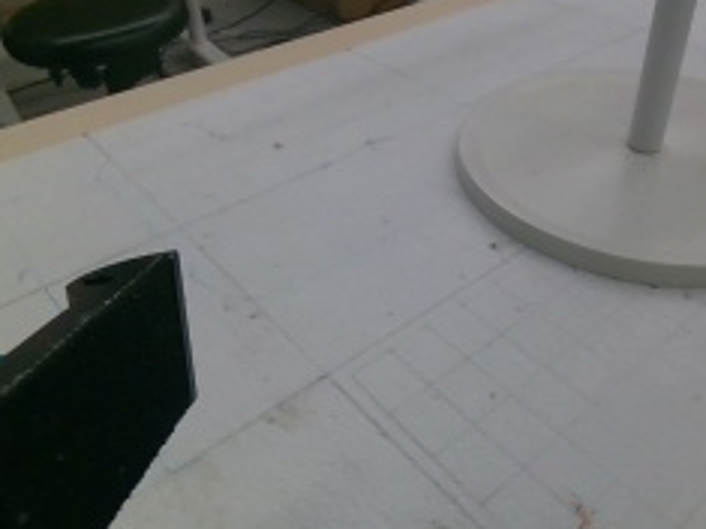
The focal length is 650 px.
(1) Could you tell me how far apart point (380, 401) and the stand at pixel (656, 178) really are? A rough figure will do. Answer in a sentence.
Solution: I'd say 19 centimeters.
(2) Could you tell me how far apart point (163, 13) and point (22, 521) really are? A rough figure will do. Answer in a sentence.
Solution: I'd say 129 centimeters.
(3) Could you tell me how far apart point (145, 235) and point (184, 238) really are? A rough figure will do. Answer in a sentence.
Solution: I'd say 2 centimeters.
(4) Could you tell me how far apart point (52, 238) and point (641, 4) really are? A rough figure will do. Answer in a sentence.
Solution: I'd say 51 centimeters.
